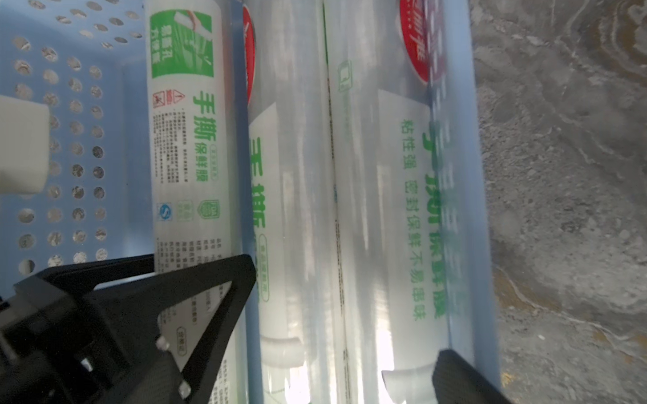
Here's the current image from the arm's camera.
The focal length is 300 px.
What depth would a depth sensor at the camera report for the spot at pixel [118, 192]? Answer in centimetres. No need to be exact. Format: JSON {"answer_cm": 23}
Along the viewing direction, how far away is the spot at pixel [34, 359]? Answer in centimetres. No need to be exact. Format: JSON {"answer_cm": 10}
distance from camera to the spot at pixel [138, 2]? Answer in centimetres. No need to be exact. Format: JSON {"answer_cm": 18}
